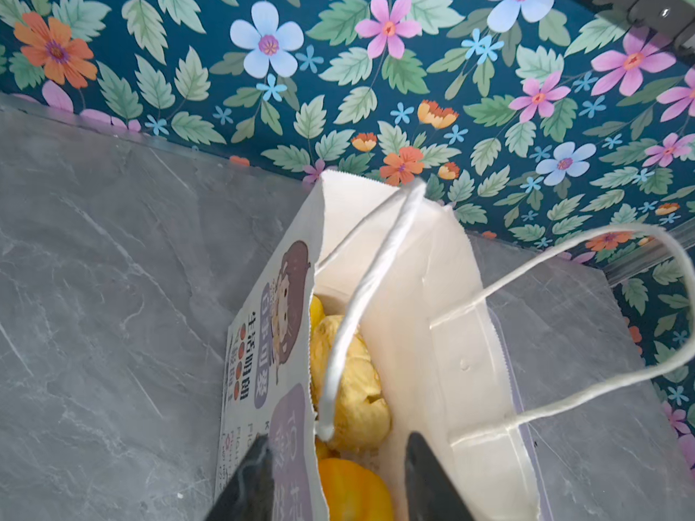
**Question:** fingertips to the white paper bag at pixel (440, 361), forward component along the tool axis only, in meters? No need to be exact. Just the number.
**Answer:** 0.13

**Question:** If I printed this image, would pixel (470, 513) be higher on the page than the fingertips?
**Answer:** no

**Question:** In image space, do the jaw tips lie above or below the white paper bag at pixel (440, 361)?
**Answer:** below

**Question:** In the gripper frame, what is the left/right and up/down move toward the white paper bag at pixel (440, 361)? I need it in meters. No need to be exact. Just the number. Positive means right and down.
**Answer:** (0.07, 0.09)

